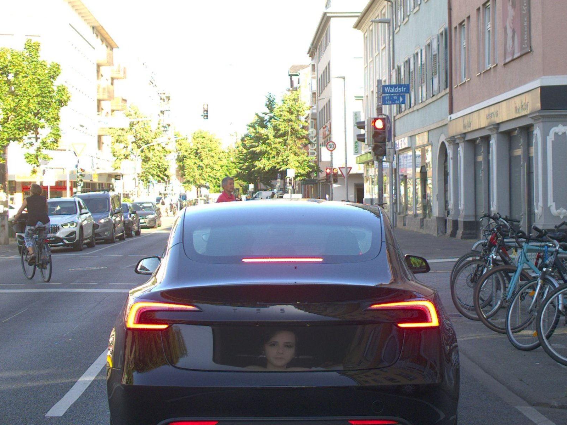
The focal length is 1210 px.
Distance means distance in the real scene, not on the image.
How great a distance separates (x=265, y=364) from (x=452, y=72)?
3720cm

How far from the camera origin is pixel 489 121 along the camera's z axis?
113 feet

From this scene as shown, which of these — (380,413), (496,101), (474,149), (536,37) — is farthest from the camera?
(474,149)

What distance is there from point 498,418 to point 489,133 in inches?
1081

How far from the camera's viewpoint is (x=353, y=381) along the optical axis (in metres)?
5.71

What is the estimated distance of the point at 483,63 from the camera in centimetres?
3589

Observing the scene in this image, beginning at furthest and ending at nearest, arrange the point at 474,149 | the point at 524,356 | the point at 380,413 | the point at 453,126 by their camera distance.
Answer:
the point at 453,126 > the point at 474,149 > the point at 524,356 > the point at 380,413

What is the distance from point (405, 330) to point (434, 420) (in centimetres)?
47

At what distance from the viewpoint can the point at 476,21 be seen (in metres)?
36.7

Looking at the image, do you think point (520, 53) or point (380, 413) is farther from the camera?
point (520, 53)

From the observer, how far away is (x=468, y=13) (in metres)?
38.3

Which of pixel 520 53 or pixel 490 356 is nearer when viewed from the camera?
pixel 490 356

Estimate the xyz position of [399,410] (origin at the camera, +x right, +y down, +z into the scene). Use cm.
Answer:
(55, 93, 575)

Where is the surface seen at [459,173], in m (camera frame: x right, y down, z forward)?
(5.69, -1.26, 39.23)

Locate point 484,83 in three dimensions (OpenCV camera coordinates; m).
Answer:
(5.92, -3.79, 35.71)

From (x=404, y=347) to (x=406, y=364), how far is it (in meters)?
0.17

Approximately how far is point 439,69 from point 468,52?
19.9ft

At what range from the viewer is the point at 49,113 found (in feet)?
175

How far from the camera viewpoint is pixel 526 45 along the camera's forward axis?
97.8 ft

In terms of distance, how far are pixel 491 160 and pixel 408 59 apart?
17.0 meters

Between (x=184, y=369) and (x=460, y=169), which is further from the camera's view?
(x=460, y=169)

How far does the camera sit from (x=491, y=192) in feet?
122

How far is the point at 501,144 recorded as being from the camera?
3259 cm
